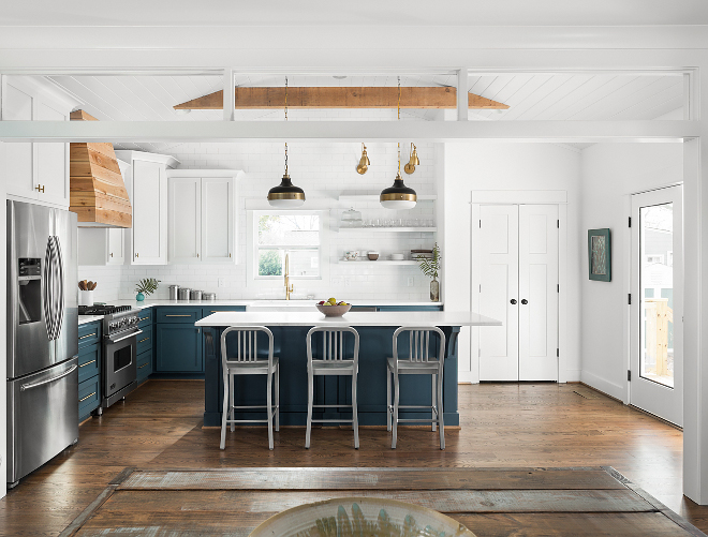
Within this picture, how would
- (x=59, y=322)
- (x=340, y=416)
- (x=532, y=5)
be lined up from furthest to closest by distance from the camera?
(x=340, y=416)
(x=59, y=322)
(x=532, y=5)

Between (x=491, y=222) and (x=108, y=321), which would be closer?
(x=108, y=321)

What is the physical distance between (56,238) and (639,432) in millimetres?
4779

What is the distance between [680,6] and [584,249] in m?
3.73

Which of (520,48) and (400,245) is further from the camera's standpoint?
(400,245)

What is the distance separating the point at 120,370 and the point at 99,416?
0.49 metres

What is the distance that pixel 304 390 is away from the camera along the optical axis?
4.38 meters

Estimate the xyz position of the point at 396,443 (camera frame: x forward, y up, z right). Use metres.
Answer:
(3.94, -1.36, 0.33)

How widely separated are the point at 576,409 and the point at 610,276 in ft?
4.92

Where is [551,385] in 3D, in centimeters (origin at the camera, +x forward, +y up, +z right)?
(598, -138, 233)

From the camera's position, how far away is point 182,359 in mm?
6074

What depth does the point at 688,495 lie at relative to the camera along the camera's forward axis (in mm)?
3014

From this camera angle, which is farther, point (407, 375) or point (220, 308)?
point (220, 308)

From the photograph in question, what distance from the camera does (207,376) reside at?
432 cm

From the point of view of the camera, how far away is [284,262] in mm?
6996

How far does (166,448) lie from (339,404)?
4.64ft

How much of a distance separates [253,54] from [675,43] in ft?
7.80

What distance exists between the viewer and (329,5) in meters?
2.65

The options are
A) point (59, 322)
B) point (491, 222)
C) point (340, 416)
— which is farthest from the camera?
point (491, 222)

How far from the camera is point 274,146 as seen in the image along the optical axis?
22.6ft

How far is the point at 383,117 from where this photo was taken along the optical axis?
259 inches

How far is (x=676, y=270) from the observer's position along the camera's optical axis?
4.42 m

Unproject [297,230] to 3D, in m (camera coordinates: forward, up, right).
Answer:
(7.05, 0.52, -0.78)
